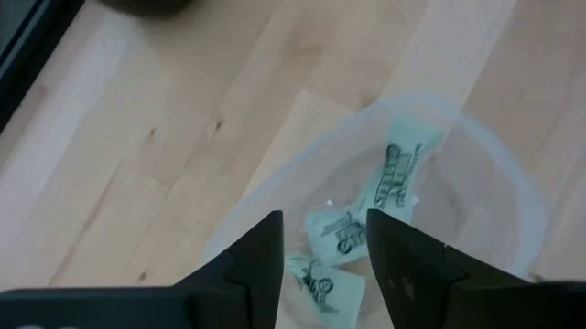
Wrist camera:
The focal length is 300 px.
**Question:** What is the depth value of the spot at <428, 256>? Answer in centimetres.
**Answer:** 7

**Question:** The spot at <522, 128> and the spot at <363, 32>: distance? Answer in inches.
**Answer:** 4

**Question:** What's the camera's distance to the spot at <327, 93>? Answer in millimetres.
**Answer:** 192

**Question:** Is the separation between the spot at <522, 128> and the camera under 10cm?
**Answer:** no

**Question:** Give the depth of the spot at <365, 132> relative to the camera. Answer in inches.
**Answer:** 7

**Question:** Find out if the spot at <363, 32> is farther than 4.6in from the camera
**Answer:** yes

